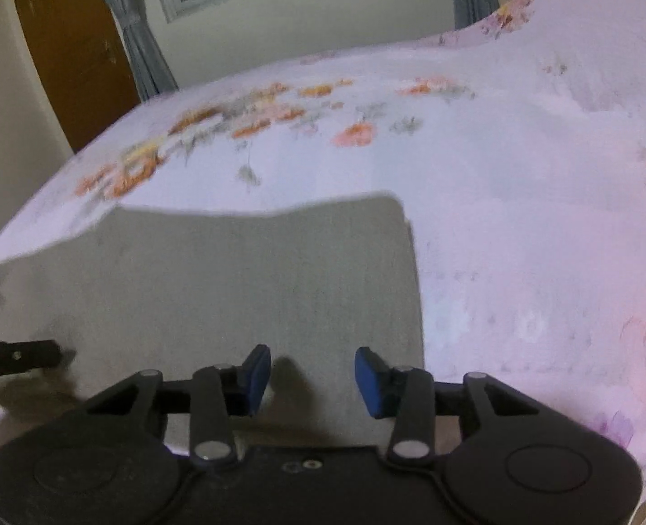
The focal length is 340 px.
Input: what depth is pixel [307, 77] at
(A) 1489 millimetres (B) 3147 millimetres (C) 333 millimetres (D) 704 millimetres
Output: D
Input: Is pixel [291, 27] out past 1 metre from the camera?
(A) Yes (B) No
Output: A
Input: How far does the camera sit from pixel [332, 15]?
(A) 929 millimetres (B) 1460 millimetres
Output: B
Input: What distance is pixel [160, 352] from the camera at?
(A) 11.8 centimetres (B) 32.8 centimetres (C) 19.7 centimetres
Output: C
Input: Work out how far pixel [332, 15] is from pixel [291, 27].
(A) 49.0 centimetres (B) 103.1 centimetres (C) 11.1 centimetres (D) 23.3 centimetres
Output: D
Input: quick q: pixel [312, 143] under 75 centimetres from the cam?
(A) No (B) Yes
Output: B
